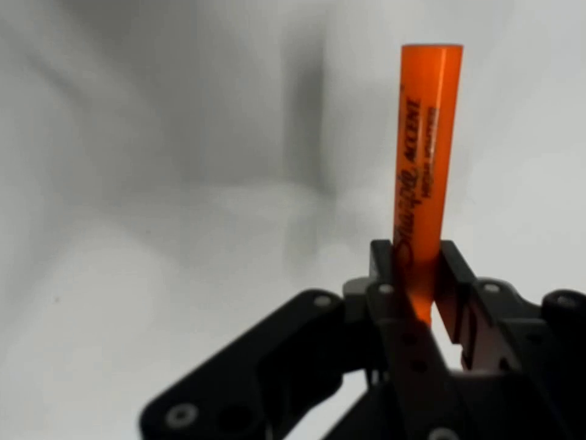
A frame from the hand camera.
Input: From the camera's point of view, is the marker at (425, 153) or the point at (137, 95) farther away? Tell me briefly.
Output: The point at (137, 95), by depth.
Input: From the camera's point of view, is the point at (401, 299) or the point at (127, 344) farther away? Tell me briefly.
Output: The point at (127, 344), by depth.
Input: From the camera's point of view, is the point at (434, 235) or the point at (25, 417) farther away? Tell me briefly.
Output: The point at (25, 417), by depth.
Input: Compute the depth of the point at (92, 217) in camera coordinates. Tell me briefly.
Output: Around 8.2 inches.
Input: What distance separates the point at (29, 283) from the camera? Tell me briefly.
Output: 8.5 inches or so.
